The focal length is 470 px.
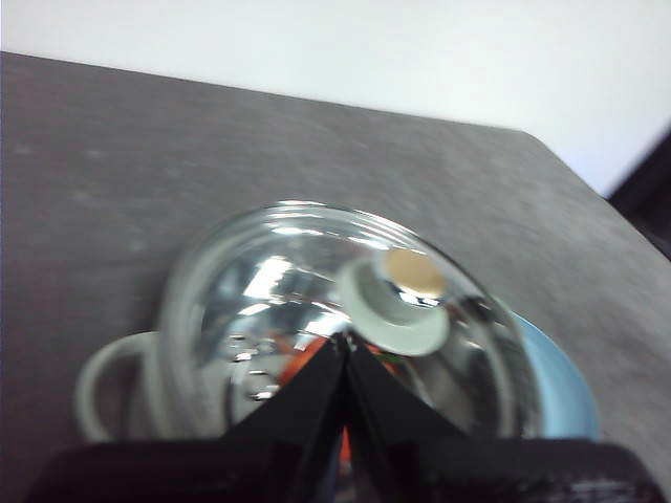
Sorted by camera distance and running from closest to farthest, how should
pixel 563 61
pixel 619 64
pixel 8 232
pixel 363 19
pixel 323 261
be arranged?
pixel 323 261 < pixel 8 232 < pixel 363 19 < pixel 563 61 < pixel 619 64

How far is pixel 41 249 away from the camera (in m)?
0.411

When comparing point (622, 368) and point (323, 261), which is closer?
point (323, 261)

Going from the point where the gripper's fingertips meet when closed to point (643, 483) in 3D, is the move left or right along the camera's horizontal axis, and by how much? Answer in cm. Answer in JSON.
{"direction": "right", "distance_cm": 3.3}

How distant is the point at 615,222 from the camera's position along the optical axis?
935 millimetres

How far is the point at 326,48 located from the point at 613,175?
1.028m

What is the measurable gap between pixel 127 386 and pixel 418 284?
0.789 feet

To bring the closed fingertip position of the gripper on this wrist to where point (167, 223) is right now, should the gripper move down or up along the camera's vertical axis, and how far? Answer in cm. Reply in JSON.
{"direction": "up", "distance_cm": 5.6}

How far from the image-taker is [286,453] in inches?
2.55

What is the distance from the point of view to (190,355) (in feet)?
0.805

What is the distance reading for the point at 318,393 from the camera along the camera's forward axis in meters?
0.095

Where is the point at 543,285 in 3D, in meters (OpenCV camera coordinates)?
(0.281, 0.047, 0.671)

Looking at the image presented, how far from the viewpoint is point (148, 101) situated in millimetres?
634

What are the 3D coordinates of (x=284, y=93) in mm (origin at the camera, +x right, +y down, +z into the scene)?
(-97, -261, 786)

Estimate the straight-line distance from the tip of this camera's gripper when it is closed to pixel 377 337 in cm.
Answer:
12.1

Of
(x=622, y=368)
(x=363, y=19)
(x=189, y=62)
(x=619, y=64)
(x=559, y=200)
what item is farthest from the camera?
(x=619, y=64)

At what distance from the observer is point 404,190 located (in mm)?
715

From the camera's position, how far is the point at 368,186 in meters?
0.687

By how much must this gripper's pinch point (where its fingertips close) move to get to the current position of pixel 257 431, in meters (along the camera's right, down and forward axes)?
(-0.014, 0.003, -0.052)

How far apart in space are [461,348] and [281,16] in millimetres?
556

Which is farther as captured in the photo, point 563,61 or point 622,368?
point 563,61

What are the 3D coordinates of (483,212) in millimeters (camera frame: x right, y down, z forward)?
(224, -64, 759)

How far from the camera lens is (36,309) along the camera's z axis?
372 millimetres

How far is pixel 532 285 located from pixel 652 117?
0.916 meters

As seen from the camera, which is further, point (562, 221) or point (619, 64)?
point (619, 64)

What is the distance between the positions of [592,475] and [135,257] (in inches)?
17.58

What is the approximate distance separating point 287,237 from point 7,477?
0.749ft
